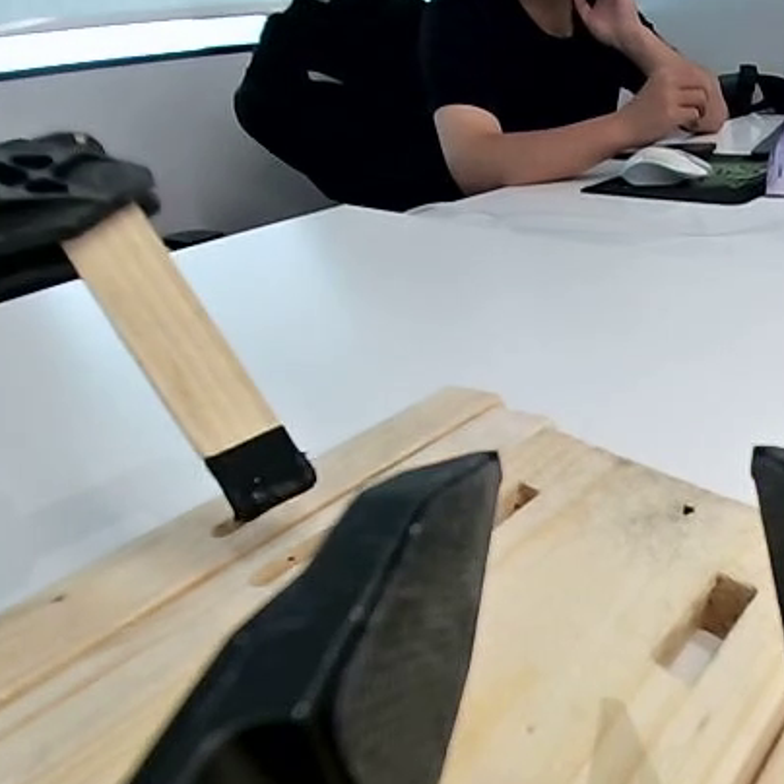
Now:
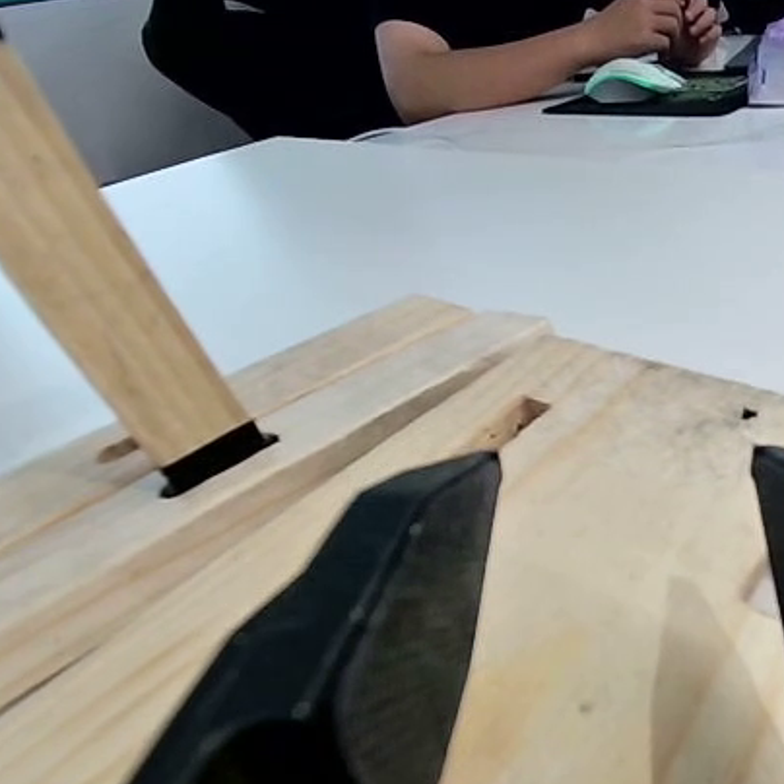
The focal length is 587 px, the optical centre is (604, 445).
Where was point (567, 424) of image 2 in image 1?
[550, 508]
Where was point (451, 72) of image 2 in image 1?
[502, 150]
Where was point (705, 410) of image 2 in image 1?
[656, 504]
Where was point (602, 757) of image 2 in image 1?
[534, 762]
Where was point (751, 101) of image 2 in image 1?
[769, 192]
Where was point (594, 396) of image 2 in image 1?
[575, 487]
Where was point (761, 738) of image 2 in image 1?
[643, 757]
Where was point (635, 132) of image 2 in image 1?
[660, 218]
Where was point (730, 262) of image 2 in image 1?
[717, 360]
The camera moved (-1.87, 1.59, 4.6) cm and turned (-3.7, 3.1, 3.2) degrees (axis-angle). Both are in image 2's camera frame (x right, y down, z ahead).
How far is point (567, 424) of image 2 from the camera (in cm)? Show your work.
Match in image 1: (550, 508)
Lens distortion: small
Without the rotation = (550, 508) rotated by (3.7, -3.1, -3.2) degrees = (521, 474)
Parallax in y = 474 - 424 = 50 px
Pixels from centre = 474 - 445 = 29 px
Depth = (focal length · move down - pixels from centre · move ahead) / parallax = (587 · 1.59 - 29 · 4.6) / 50 = (933.33 - 133.4) / 50 = 799.93 / 50 = 16.0 cm
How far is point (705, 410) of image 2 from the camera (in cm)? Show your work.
Match in image 1: (656, 504)
Lens distortion: small
Without the rotation = (656, 504) rotated by (3.7, -3.1, -3.2) degrees = (626, 464)
Parallax in x = 626 - 705 = -79 px
Pixels from centre = 626 - 604 = 22 px
Depth = (focal length · move right - pixels from centre · move ahead) / parallax = (587 · (-1.87) - 22 · 4.6) / (-79) = (-1097.69 - 101.2) / (-79) = -1198.89 / (-79) = 15.2 cm
